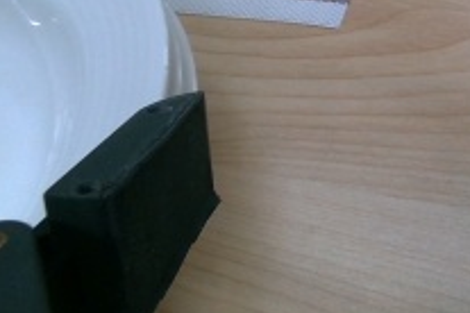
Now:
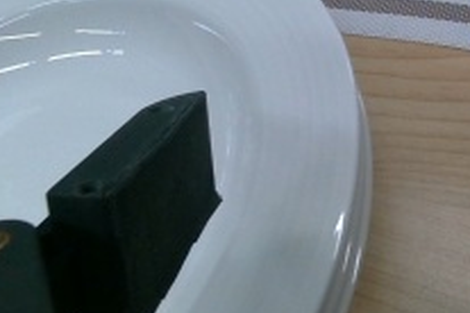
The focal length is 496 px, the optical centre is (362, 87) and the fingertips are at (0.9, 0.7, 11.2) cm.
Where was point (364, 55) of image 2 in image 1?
[232, 37]
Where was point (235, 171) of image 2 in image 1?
[61, 155]
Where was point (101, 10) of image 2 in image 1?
out of view
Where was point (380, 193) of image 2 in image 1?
[231, 170]
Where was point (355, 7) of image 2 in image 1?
out of view
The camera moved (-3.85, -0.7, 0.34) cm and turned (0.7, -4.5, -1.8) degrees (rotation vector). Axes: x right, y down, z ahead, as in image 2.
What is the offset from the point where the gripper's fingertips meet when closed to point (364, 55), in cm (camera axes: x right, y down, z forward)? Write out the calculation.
Same point in image 1: (232, 37)
Lens distortion: small
With the camera's turn undone = (232, 37) rotated by (-0.7, 4.5, 1.8) degrees = (274, 41)
Disparity in x = 274 - 364 = -90 px
Pixels from centre = 274 - 362 = -88 px
Depth = (focal length * move right - pixels from centre * move ahead) / disparity = (496 * (-3.85) - (-88) * 0.34) / (-90) = (-1909.6 - (-29.92)) / (-90) = -1879.68 / (-90) = 20.9 cm
Right of the camera = (x - centre x) * depth / focal length = (364 - 362) * 20.9 / 496 = 0.1 cm
Down from the camera = (y - centre y) * depth / focal length = (55 - 87) * 20.9 / 496 = -1.3 cm
Offset = (right, down, depth) - fingertips = (0.1, -1.3, 20.9) - (0.9, 0.7, 11.2) = (-0.8, -2.0, 9.7) cm
Is that point where the fingertips would close? no
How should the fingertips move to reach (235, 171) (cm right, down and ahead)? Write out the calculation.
Same point in image 1: (61, 155)
Lens distortion: small
With the camera's turn undone = (61, 155) rotated by (-0.7, 4.5, 1.8) degrees = (110, 150)
Disparity in x = 110 - 235 = -125 px
Pixels from centre = 110 - 362 = -252 px
Depth = (focal length * move right - pixels from centre * move ahead) / disparity = (496 * (-3.85) - (-252) * 0.34) / (-125) = (-1909.6 - (-85.68)) / (-125) = -1823.92 / (-125) = 14.6 cm
Right of the camera = (x - centre x) * depth / focal length = (235 - 362) * 14.6 / 496 = -3.7 cm
Down from the camera = (y - centre y) * depth / focal length = (171 - 87) * 14.6 / 496 = 2.5 cm
Offset = (right, down, depth) - fingertips = (-3.7, 2.5, 14.6) - (0.9, 0.7, 11.2) = (-4.6, 1.8, 3.4) cm
Is that point where the fingertips would close? no
